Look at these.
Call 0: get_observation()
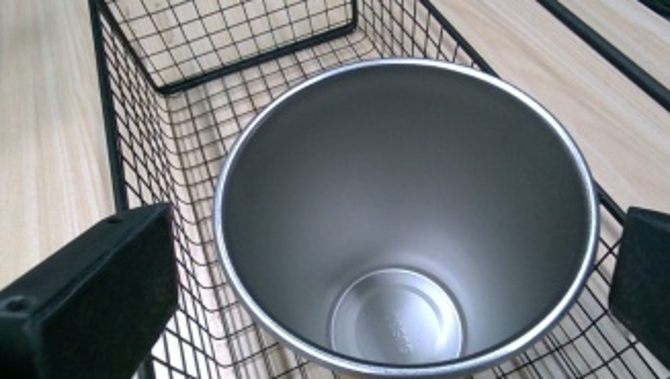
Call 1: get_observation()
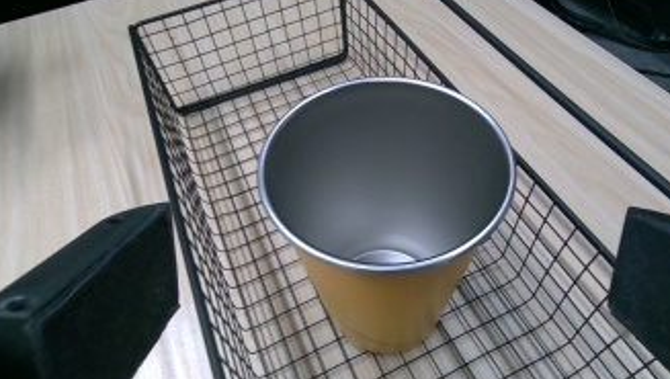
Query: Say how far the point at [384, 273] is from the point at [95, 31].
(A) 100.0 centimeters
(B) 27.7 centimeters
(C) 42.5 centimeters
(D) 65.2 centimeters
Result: (C) 42.5 centimeters
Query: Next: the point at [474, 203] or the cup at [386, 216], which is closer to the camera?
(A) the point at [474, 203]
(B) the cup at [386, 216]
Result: (A) the point at [474, 203]
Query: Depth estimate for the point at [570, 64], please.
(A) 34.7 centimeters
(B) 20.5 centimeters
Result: (A) 34.7 centimeters
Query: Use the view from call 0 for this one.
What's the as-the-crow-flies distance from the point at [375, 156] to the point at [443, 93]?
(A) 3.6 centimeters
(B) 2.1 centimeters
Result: (A) 3.6 centimeters
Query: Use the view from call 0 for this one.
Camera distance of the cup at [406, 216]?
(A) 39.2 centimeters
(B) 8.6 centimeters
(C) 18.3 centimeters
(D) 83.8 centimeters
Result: (C) 18.3 centimeters
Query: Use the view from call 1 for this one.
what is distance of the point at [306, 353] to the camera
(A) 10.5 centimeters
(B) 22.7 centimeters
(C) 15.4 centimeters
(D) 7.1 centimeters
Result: (B) 22.7 centimeters
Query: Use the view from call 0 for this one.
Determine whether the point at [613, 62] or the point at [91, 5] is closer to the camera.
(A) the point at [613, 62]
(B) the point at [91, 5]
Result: (A) the point at [613, 62]
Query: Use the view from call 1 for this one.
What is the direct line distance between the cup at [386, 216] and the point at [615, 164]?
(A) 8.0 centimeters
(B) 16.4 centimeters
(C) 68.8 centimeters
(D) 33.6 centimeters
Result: (B) 16.4 centimeters
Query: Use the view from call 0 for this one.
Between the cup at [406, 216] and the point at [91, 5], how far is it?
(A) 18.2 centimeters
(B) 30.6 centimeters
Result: (A) 18.2 centimeters
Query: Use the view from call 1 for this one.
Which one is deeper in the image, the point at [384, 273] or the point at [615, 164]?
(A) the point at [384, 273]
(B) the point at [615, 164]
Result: (B) the point at [615, 164]
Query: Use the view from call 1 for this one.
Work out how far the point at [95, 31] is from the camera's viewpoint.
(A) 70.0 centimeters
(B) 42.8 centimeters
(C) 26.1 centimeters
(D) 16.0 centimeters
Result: (B) 42.8 centimeters
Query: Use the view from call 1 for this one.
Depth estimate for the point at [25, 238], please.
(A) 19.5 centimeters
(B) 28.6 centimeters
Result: (B) 28.6 centimeters
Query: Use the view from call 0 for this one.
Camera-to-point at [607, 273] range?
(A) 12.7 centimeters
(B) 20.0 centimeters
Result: (B) 20.0 centimeters
